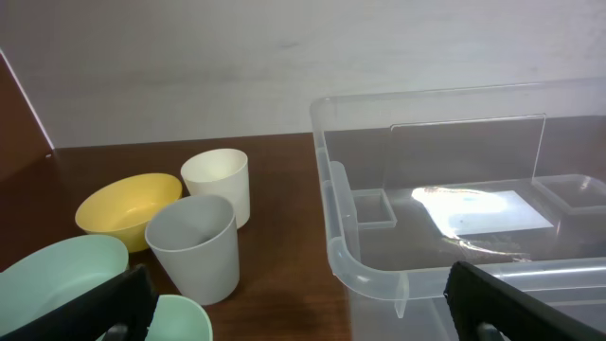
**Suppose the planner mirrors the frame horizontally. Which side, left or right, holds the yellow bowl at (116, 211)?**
right

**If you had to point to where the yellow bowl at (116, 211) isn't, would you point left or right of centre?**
right

